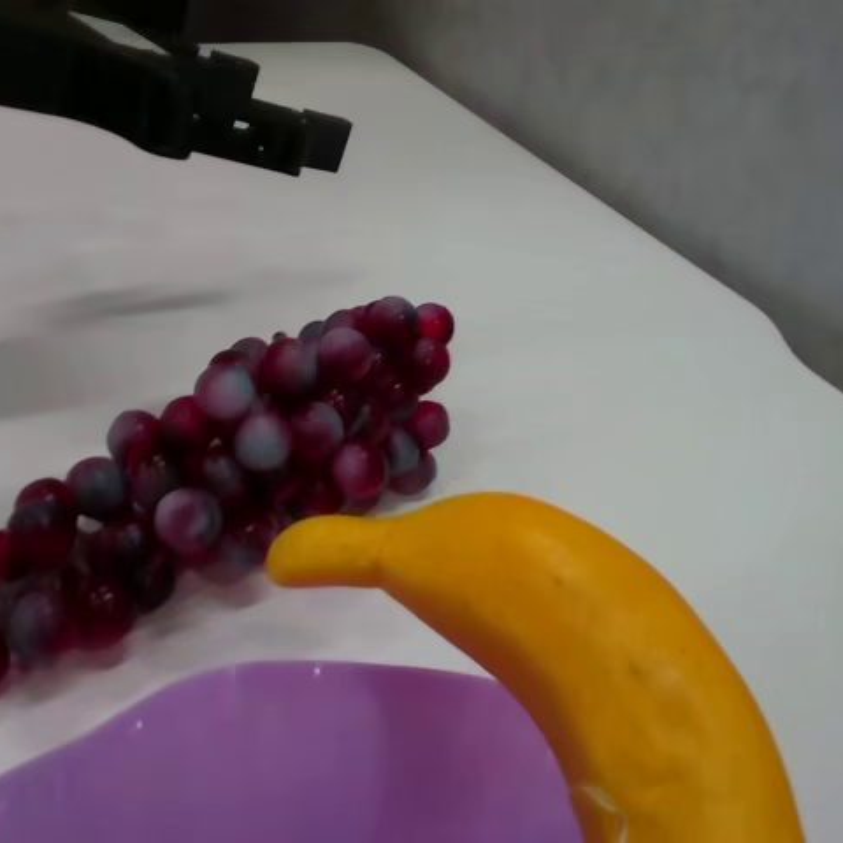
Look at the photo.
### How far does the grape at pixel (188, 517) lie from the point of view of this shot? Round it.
0.32 m

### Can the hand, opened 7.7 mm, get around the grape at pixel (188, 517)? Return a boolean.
false

